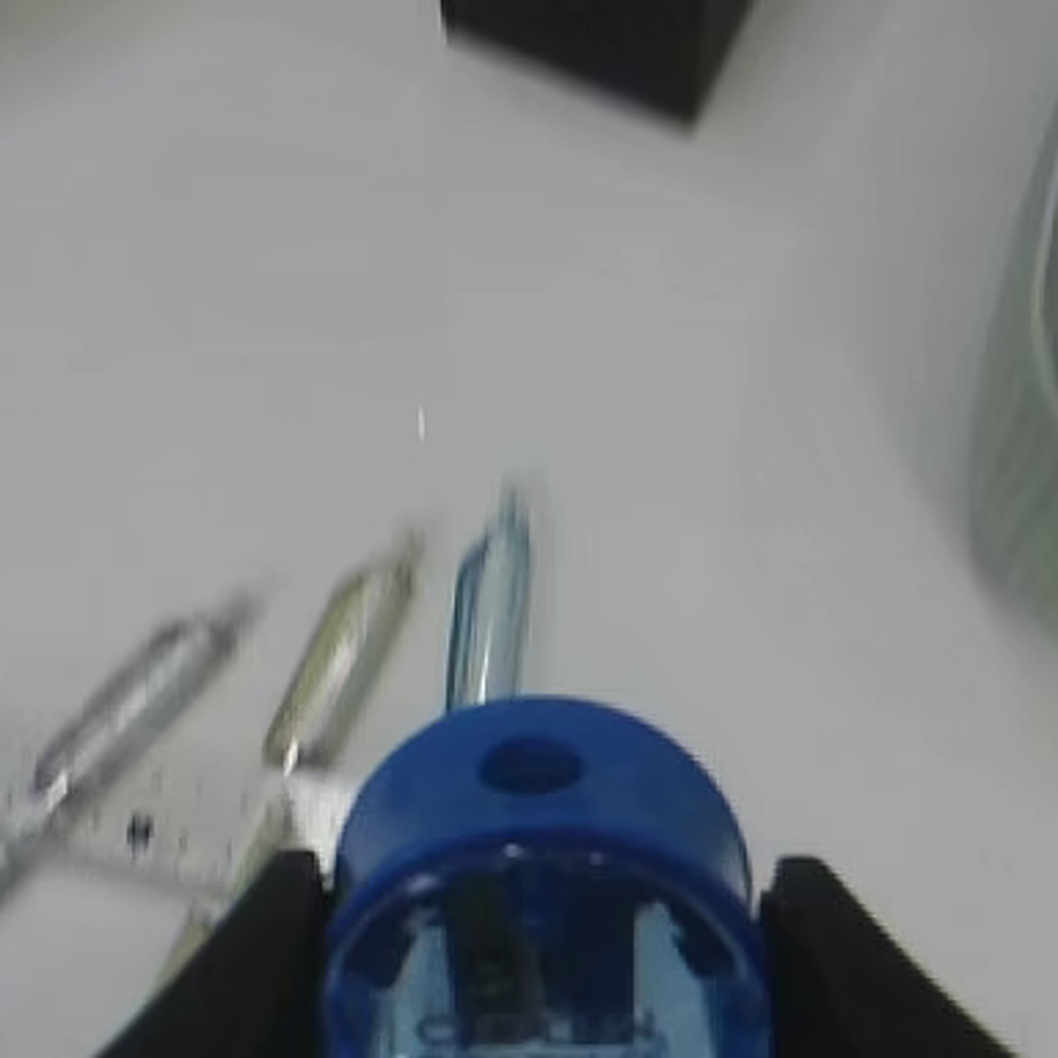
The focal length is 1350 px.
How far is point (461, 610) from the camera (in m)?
0.312
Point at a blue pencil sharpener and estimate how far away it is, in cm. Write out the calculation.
Position in the image: (549, 1007)
Edge pixels: (329, 943), (759, 943)
Size in the image = 759 - 329 = 430 px
Real size ≈ 3.1 cm
Depth = focal length × real size / size in the image = 1350 × 3.1 / 430 = 9.7 cm
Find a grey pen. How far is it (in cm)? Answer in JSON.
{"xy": [144, 695], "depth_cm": 30.5}
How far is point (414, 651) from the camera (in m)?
0.314
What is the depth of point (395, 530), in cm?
32.2
